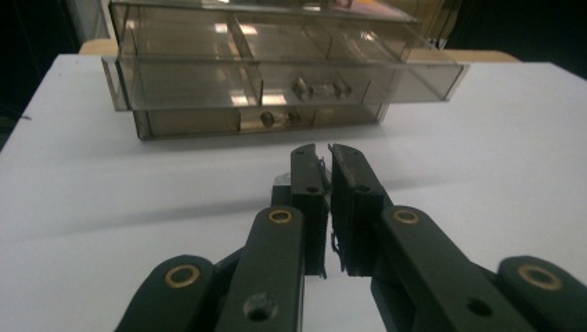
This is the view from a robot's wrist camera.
am i right that the drawer box at column 263, row 68 is further from camera than point column 521, row 65
Yes or no? -> no
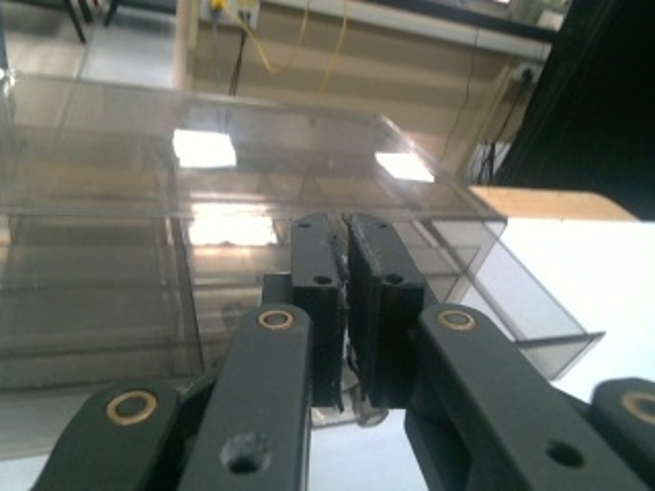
am i right that point column 553, row 129 is further from camera than point column 82, row 213
Yes or no? -> yes
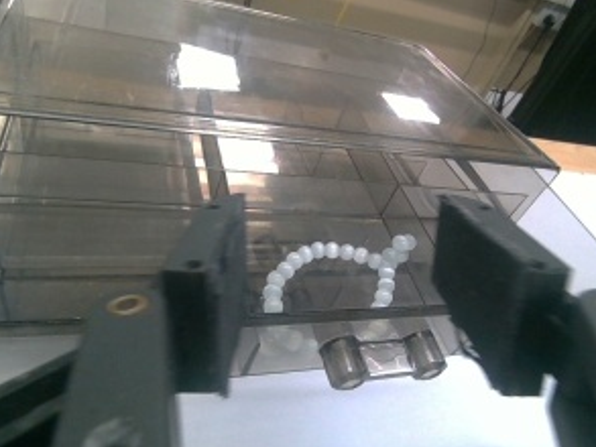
am i right that point column 161, row 66 is further from camera than point column 418, row 372
Yes or no? -> yes
